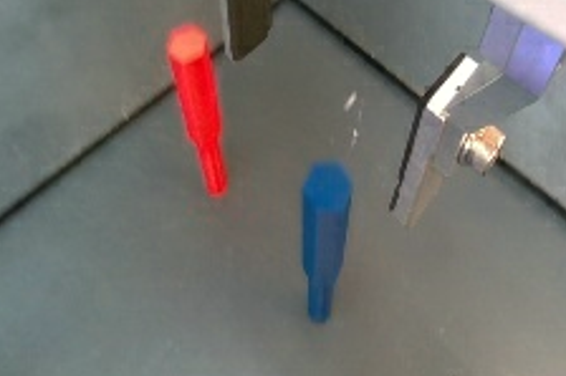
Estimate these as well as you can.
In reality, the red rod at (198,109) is 2.1 cm wide.
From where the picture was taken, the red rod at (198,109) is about 23.6 cm away.
